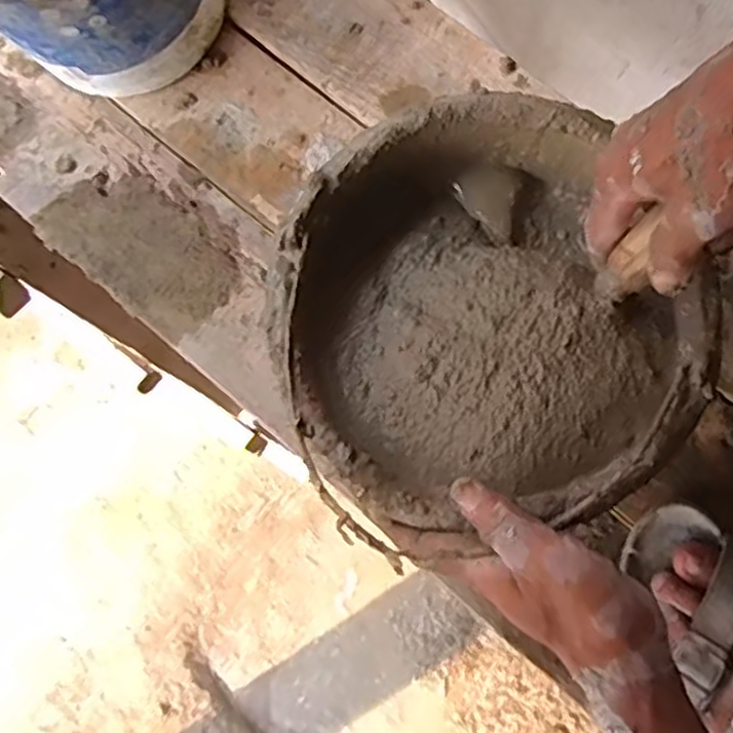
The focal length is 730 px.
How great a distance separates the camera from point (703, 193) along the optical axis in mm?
289

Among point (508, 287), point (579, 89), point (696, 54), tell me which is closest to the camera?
point (508, 287)

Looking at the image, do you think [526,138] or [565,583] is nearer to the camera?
[565,583]

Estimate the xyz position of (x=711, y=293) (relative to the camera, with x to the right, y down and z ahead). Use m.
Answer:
(0.191, -0.041, 0.382)

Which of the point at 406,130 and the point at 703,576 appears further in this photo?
the point at 703,576

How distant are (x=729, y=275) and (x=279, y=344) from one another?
0.348 metres

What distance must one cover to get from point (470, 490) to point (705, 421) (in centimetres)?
25.7

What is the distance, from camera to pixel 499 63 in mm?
563

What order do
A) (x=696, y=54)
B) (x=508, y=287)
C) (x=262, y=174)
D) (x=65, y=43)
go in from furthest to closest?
(x=696, y=54), (x=262, y=174), (x=65, y=43), (x=508, y=287)

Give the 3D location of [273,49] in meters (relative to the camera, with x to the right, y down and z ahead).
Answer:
(-0.078, -0.270, 0.596)

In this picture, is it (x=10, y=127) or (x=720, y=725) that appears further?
(x=10, y=127)

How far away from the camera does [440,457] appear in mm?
406

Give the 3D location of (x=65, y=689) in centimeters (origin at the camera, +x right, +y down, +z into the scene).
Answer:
(-96.2, 102.4, 263.4)

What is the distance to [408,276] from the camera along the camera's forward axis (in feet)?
1.447

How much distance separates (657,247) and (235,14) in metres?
0.447

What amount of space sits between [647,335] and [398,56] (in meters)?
0.330

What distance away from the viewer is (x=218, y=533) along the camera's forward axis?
2641mm

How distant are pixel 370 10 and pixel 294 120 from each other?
0.114m

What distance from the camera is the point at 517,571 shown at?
1.144 feet

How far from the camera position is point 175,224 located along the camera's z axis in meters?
0.597

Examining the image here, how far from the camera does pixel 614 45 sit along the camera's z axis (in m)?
0.916

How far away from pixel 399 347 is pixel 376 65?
0.286 meters

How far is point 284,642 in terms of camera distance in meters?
2.619
